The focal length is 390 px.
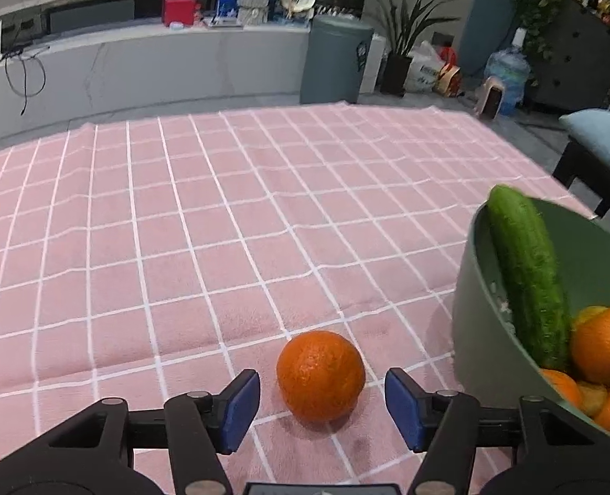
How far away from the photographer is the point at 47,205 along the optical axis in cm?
29.1

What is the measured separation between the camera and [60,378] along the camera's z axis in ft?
0.593

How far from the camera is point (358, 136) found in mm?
459

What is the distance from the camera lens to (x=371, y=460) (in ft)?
0.578

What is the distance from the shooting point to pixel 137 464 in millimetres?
156

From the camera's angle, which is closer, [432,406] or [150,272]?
[432,406]

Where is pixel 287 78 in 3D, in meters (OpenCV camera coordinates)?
(-0.082, -0.739, 1.593)

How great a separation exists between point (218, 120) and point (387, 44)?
1.736 m

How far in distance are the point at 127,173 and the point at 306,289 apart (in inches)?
8.29

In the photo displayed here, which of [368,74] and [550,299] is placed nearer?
[550,299]

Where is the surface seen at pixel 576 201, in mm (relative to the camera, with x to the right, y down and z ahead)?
(381, -74, 455)

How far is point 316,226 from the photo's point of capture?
1.029ft

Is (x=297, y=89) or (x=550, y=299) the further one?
(x=297, y=89)

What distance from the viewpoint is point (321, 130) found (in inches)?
17.95

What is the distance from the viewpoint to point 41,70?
110.5 centimetres

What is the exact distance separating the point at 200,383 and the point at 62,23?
178.2cm

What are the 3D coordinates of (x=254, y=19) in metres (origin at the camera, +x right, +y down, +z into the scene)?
(-0.223, -0.988, 1.475)

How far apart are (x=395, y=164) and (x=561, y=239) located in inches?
8.15

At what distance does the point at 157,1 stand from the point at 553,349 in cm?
184.6

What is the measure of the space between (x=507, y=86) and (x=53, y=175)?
2.331 meters

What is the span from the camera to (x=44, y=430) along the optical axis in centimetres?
15.6

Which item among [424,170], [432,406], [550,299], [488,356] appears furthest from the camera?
[424,170]

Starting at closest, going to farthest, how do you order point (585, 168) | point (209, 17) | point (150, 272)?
point (150, 272) → point (585, 168) → point (209, 17)
